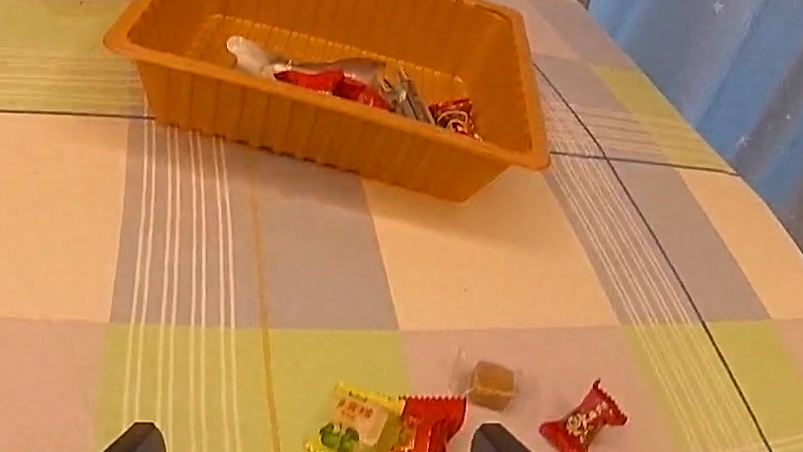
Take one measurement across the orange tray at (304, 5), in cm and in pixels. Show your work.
Physical size ~ 27.3 cm
Edge pixels: (128, 6), (541, 119)
Apparent size = sqrt((541 - 128)**2 + (119 - 6)**2) = 428 px
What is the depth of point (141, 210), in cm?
40.6
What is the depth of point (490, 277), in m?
0.430
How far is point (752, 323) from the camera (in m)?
0.451
